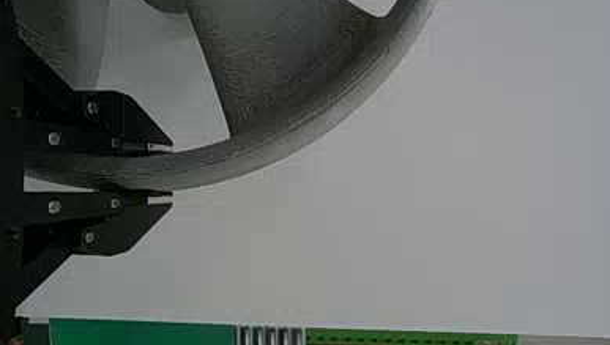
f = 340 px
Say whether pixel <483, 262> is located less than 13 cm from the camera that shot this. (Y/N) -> N
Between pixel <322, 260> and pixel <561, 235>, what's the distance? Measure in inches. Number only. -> 8.4
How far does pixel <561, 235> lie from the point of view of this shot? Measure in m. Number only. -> 0.296
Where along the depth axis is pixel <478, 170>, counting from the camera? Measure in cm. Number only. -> 29.4
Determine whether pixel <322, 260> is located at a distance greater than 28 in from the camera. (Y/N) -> N
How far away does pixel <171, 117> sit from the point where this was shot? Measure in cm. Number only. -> 30.3
